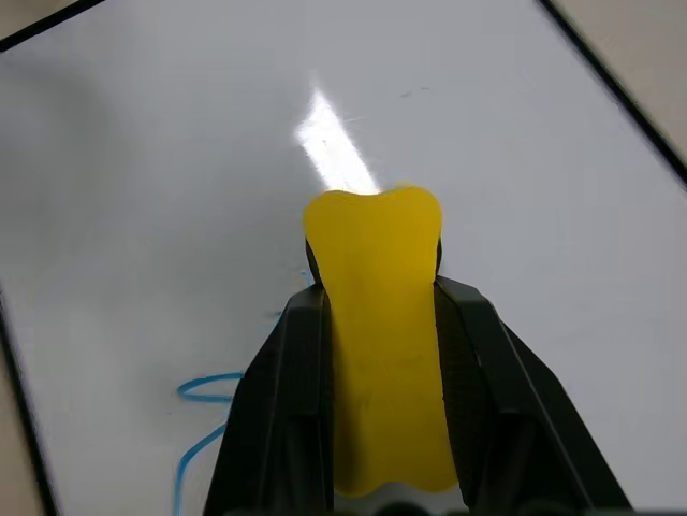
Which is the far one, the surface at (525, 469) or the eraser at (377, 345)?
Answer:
the eraser at (377, 345)
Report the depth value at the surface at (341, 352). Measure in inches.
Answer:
3.4 in
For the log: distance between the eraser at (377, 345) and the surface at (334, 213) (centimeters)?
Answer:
3.2 cm
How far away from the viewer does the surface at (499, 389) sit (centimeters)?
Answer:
6.3 cm
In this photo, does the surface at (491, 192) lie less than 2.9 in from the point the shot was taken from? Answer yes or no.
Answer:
no
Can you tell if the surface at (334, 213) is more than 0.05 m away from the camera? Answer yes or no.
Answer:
yes
